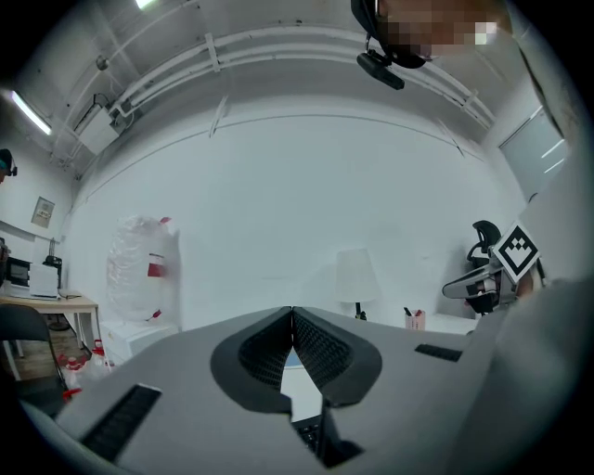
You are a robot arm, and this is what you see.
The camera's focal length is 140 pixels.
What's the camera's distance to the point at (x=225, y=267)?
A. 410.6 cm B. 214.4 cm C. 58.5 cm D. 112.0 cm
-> C
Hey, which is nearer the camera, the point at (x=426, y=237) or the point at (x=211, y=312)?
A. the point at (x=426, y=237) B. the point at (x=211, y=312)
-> B
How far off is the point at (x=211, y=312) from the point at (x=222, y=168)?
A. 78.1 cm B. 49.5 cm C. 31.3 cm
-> A
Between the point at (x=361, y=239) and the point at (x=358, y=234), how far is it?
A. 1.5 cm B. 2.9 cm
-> B
